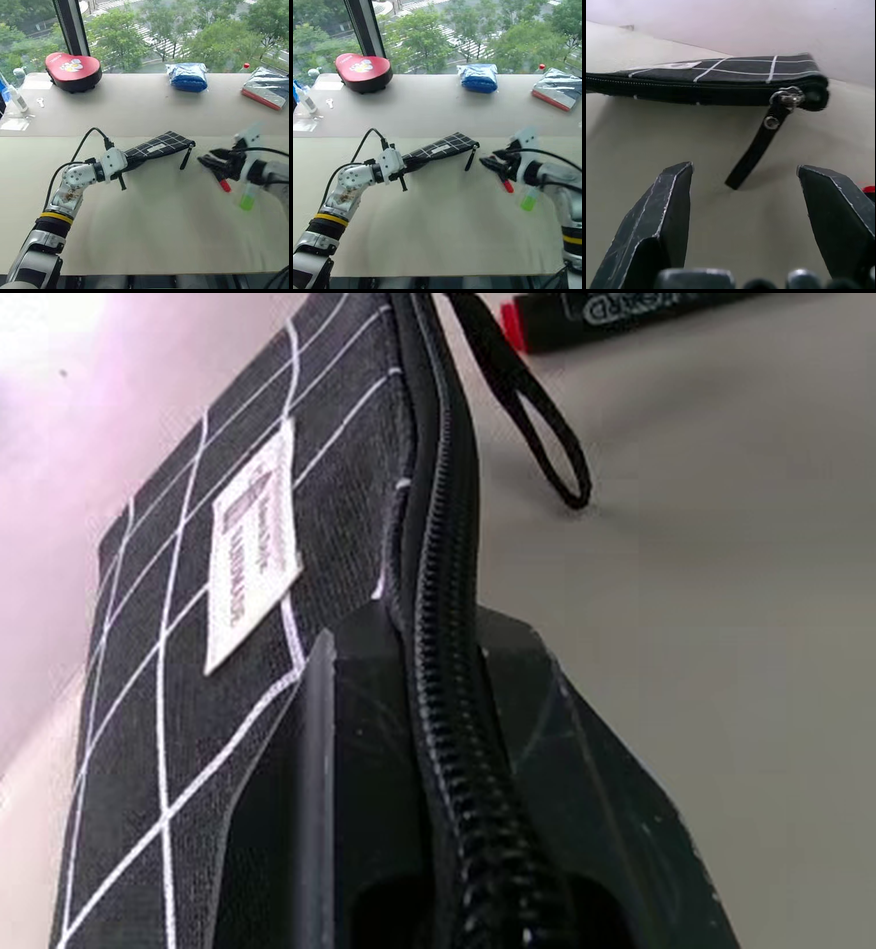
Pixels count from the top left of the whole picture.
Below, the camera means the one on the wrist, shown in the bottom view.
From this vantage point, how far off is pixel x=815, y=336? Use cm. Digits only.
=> 24.2
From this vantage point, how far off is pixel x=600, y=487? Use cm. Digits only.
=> 22.2
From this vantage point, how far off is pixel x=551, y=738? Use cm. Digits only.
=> 7.2
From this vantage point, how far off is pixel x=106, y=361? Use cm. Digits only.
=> 39.3
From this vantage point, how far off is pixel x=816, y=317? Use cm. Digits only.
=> 24.8
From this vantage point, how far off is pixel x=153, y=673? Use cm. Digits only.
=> 17.1
